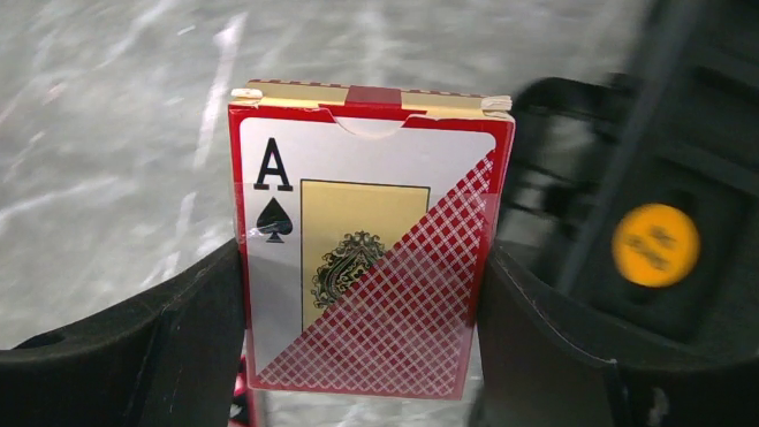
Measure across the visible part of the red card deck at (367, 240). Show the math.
Actual size ≈ 6.4 cm
Edges: (238, 233), (488, 248)
Apparent size = √((488 - 238)² + (248 - 233)²) = 250 px
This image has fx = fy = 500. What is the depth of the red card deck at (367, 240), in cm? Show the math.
Depth = focal length × actual size / apparent size = 500 × 6.4 / 250 = 12.8 cm
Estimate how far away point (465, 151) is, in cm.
11.6
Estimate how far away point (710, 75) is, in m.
0.274
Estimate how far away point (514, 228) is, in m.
0.320
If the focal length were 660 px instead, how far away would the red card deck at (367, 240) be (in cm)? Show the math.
Depth = focal length × actual size / apparent size = 660 × 6.4 / 250 = 16.9 cm
